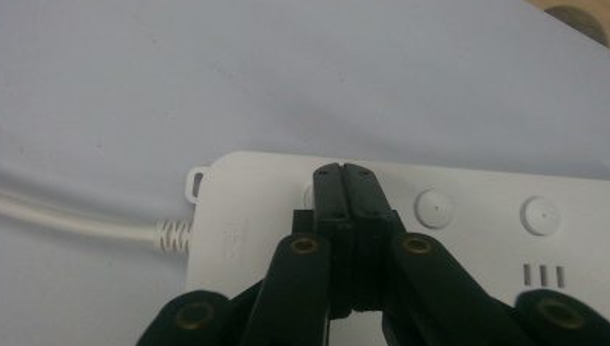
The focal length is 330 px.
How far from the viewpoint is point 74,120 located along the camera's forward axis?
0.517 feet

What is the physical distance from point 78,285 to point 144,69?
104mm

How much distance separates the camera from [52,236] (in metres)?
0.146

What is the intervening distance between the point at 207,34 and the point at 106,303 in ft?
0.445

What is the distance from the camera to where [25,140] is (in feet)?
0.505

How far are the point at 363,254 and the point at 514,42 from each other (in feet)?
0.576

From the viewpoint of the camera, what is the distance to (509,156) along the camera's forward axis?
0.169m

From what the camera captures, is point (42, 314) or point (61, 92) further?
point (61, 92)

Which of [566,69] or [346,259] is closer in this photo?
[346,259]

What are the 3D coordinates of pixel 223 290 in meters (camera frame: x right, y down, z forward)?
(-0.028, 0.041, 0.117)

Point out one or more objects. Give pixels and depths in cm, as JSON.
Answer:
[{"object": "round button", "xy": [434, 207], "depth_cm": 12.8}, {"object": "white power strip", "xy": [454, 216], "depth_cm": 12.8}]

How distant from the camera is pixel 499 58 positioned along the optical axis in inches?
7.09

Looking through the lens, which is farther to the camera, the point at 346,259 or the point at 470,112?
the point at 470,112

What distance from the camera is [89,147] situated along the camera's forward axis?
6.11 inches

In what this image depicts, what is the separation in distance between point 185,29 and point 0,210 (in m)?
0.113

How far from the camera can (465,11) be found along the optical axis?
0.185 meters

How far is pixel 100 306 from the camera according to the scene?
141mm

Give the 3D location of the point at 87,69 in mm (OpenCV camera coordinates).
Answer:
(-108, -51, 163)
